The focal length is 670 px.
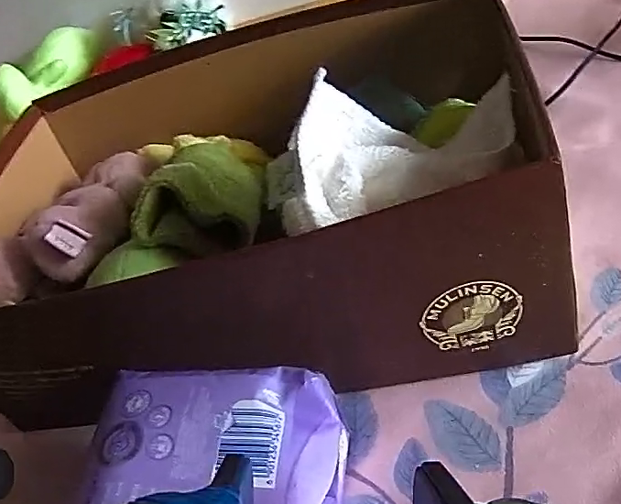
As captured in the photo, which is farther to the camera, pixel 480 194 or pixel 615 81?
pixel 615 81

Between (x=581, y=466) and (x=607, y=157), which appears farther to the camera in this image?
(x=607, y=157)

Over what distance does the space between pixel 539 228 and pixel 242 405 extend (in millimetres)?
132

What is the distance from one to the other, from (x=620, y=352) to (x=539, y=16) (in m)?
0.359

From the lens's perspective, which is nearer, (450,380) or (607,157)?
(450,380)

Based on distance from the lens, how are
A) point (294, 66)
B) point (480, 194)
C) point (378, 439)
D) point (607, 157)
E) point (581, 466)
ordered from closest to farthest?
1. point (480, 194)
2. point (581, 466)
3. point (378, 439)
4. point (607, 157)
5. point (294, 66)

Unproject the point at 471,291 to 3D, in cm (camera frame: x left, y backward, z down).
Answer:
(-6.4, -26.7, 1.5)

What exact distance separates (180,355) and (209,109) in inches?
8.53

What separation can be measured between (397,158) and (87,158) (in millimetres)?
279

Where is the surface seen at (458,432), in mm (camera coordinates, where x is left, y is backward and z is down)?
(-66, -292, 80)

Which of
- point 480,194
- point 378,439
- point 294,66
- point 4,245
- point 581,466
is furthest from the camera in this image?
point 294,66

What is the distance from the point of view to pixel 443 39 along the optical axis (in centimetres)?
40.8

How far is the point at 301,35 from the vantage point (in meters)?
0.415

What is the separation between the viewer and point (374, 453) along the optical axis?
0.296m

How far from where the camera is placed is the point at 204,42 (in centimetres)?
42.2

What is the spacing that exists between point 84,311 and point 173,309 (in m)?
0.040

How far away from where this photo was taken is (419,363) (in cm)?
30.2

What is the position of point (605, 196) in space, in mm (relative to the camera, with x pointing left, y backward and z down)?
(-169, -368, -34)

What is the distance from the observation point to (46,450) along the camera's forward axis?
1.181ft

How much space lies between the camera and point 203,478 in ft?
0.803

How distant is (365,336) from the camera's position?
0.284 meters

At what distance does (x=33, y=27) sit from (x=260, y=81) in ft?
1.414

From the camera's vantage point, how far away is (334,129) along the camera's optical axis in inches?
11.55
